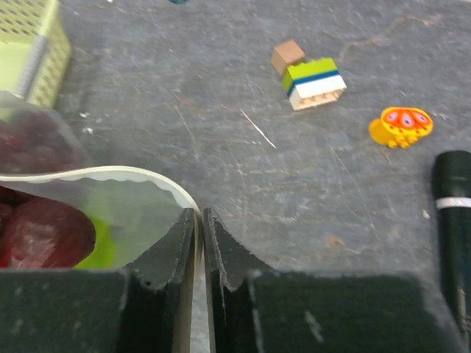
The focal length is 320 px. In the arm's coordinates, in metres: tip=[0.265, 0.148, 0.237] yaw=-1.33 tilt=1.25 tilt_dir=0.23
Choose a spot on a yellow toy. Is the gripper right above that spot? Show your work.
Yellow toy: pixel (404, 124)
Spot straight below the gripper: (198, 263)
Error right in the picture ~ 0.254 m
Error up in the picture ~ 0.161 m
Picture right, in the arm's axes = (cos(yaw), sin(yaw)) = (cos(-1.33), sin(-1.33)) = (0.238, -0.971)
Picture up, in the arm's axes = (-sin(yaw), cos(yaw)) = (0.971, 0.238)
Move = error right * picture right + error up * picture up = 0.254 * (0.238, -0.971) + 0.161 * (0.971, 0.238) = (0.217, -0.208) m
New position = tip + move = (0.265, 0.148) + (0.217, -0.208) = (0.482, -0.060) m
Length of the move = sqrt(0.217**2 + (-0.208)**2) = 0.301 m
Lined up (within 0.02 m)? 0.301 >= 0.02, so no
